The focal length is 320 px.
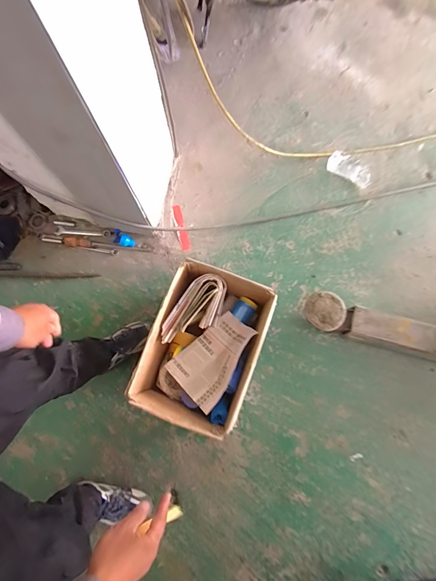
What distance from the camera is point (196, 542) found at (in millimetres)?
1034

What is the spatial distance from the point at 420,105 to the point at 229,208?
949 mm

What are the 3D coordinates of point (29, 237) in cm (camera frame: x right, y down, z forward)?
(-74.7, -20.9, 128.7)

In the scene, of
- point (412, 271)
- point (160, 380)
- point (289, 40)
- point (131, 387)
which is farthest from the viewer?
point (289, 40)

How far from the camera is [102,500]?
0.983 metres

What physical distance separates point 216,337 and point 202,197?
1.944 feet

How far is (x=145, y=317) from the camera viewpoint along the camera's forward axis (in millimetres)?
1223

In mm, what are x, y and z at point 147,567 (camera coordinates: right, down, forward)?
(-99, 389, 455)

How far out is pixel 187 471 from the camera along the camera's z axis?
1083 millimetres

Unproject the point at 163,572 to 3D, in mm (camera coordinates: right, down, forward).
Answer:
(-172, 888, 1024)

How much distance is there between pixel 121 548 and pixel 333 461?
860mm

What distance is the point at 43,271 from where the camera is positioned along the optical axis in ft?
4.047

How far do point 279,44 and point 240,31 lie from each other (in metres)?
0.189

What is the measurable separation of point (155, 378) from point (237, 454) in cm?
38.9

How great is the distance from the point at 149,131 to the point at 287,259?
0.685 metres

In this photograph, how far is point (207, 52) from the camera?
143.9 cm

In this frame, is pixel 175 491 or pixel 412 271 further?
pixel 412 271

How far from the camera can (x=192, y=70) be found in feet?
4.752

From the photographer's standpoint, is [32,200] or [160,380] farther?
[32,200]

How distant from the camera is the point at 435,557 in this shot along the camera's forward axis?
102.0 centimetres

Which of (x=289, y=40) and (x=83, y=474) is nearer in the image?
(x=83, y=474)

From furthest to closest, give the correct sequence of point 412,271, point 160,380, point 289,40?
point 289,40 → point 412,271 → point 160,380

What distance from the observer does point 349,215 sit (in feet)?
4.208
